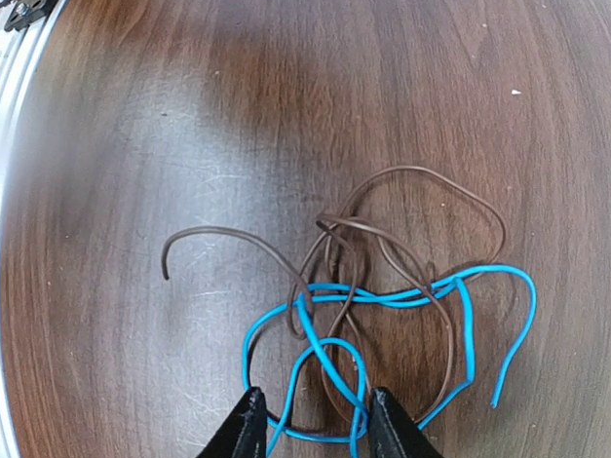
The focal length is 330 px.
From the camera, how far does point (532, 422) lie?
0.317ft

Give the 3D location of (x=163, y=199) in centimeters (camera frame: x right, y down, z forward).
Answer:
(-6.0, -1.2, 13.0)

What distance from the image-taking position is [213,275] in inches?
4.84

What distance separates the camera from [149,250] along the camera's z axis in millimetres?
128

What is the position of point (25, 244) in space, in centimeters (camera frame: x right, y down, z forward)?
(-16.0, 0.9, 14.2)

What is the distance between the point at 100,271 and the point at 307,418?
11.0 cm

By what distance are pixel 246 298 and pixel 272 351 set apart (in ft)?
0.072

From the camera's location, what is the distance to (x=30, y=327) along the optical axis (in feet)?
0.443

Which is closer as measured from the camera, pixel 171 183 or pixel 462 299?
pixel 462 299

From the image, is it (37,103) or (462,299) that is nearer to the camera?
(462,299)

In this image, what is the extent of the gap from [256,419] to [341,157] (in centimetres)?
9.4

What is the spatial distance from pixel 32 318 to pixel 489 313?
8.74 inches

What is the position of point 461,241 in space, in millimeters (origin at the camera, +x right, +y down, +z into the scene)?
(57, 4, 111)

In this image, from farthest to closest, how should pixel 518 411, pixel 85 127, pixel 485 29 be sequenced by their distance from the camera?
pixel 85 127 → pixel 485 29 → pixel 518 411

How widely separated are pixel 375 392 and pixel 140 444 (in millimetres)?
115

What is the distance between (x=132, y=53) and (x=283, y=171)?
0.116 metres

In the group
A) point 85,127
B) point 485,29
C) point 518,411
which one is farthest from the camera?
point 85,127

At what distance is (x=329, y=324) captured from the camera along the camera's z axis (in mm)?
115

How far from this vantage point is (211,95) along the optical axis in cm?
13.4

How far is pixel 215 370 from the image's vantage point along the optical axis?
0.387ft

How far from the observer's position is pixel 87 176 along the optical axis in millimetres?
139

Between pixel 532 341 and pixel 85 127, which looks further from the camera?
pixel 85 127

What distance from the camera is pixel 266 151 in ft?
0.414
